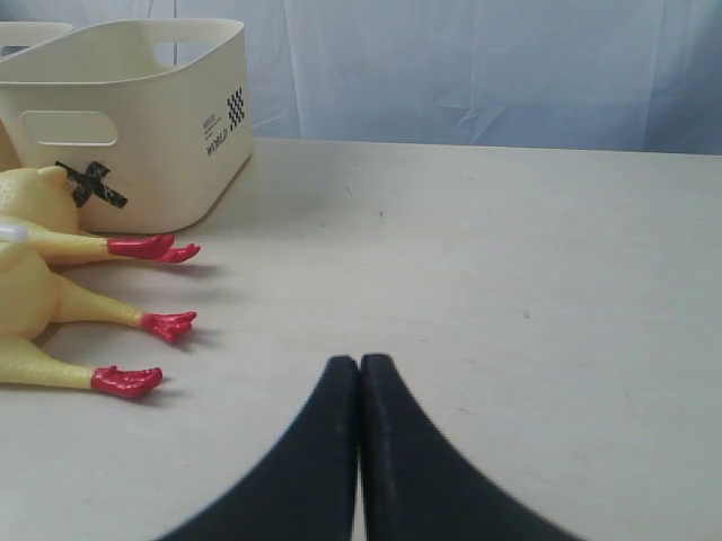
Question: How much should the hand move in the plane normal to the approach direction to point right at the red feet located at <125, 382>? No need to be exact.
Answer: 14 cm left; 12 cm down.

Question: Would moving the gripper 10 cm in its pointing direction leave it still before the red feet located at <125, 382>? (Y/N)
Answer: Y.

